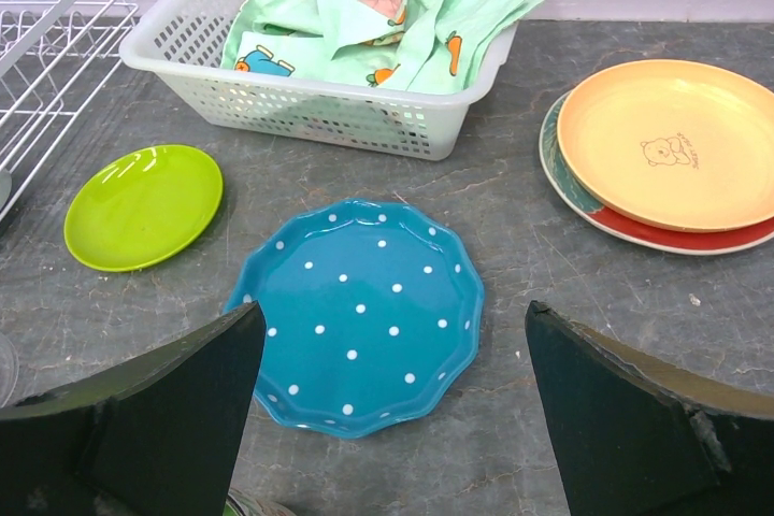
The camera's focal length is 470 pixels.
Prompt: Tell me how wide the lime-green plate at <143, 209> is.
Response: ~15.1 centimeters

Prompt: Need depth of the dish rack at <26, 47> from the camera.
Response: ~43.4 centimeters

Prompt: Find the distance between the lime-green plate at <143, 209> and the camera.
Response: ~44.7 centimeters

